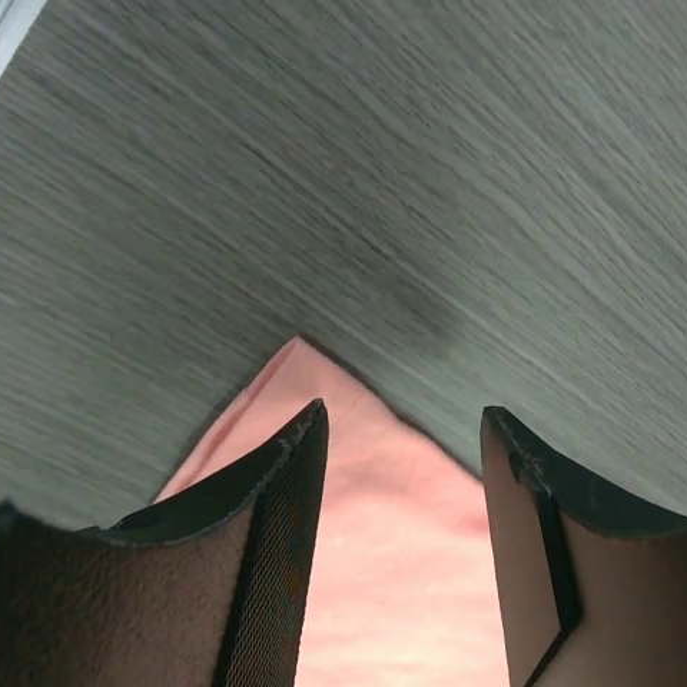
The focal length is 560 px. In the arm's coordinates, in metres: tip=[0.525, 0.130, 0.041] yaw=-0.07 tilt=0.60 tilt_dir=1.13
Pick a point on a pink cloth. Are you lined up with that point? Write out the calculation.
Pink cloth: pixel (401, 614)
Going straight down, the gripper lands at: (392, 386)
Offset right in the image ≈ 0.002 m
Offset up in the image ≈ -0.090 m
Image right, in the arm's axes = (cos(yaw), sin(yaw)) = (cos(-0.07), sin(-0.07)) = (0.998, -0.070)
Image up, in the arm's axes = (-sin(yaw), cos(yaw)) = (0.070, 0.998)
Move = offset right × image right + offset up × image up = 0.002 × (0.998, -0.070) + (-0.090) × (0.070, 0.998) = (-0.004, -0.090) m
New position = tip + move = (0.525, 0.130) + (-0.004, -0.090) = (0.521, 0.040) m
Length of the move = √((-0.004)² + (-0.090)²) = 0.090 m
Lined up (within 0.02 m)? 0.090 ≥ 0.02, so no
